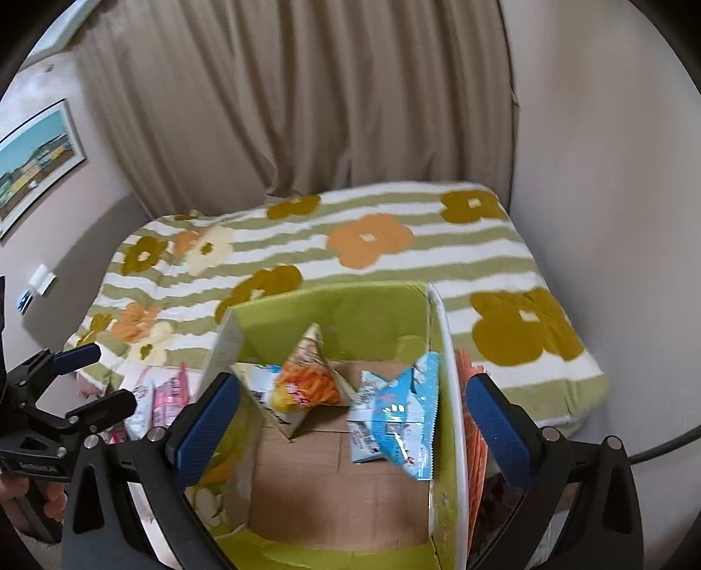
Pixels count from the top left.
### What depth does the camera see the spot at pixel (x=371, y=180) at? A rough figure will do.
46 inches.

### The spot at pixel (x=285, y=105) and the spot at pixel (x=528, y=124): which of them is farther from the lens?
The spot at pixel (x=285, y=105).

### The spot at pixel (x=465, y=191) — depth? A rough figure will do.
35 inches.

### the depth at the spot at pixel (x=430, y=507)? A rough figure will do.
8 inches.

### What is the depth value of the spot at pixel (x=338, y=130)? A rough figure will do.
40 inches.

